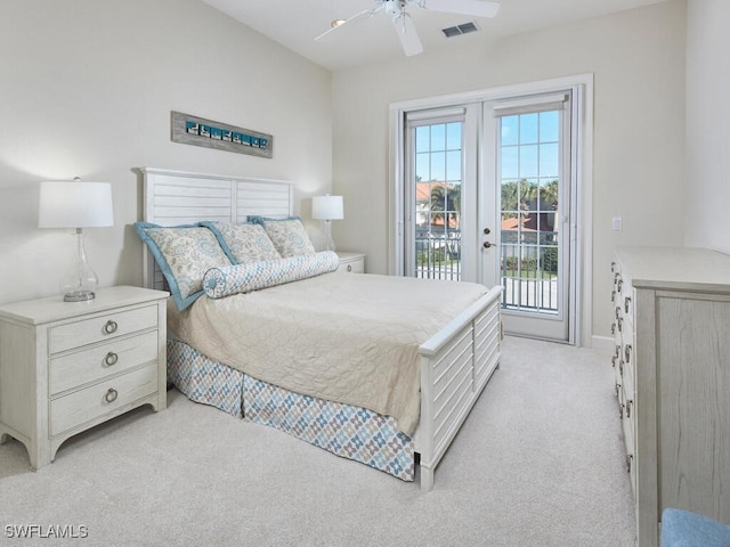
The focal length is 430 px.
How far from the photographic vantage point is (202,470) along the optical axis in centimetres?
201

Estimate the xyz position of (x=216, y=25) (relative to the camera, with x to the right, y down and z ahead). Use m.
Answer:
(-1.19, -1.99, 3.45)

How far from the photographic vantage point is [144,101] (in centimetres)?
298

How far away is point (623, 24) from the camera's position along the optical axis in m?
3.47

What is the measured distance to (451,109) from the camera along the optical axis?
4242 millimetres

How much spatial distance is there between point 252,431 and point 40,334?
3.66 ft

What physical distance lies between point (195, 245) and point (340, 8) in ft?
7.30

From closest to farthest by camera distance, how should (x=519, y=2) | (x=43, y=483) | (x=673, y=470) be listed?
1. (x=673, y=470)
2. (x=43, y=483)
3. (x=519, y=2)

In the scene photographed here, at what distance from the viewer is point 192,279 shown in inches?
105

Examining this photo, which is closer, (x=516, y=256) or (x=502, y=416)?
(x=502, y=416)

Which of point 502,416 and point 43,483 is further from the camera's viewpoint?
point 502,416

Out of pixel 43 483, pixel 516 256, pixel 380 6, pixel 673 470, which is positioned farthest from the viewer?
pixel 516 256

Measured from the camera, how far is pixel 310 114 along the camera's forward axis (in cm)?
462

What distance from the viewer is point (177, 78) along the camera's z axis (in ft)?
10.4

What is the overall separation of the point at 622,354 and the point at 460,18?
9.75ft

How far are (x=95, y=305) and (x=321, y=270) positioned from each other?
5.32ft

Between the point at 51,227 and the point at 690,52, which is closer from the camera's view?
the point at 51,227

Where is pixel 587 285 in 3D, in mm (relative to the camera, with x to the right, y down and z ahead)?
(1950, 105, 3768)

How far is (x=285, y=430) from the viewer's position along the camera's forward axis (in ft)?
7.61

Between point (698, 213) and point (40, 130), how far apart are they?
161 inches

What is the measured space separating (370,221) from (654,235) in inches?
104

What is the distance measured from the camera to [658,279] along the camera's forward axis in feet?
4.47

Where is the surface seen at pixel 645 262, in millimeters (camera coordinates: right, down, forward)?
(1217, -47, 1872)
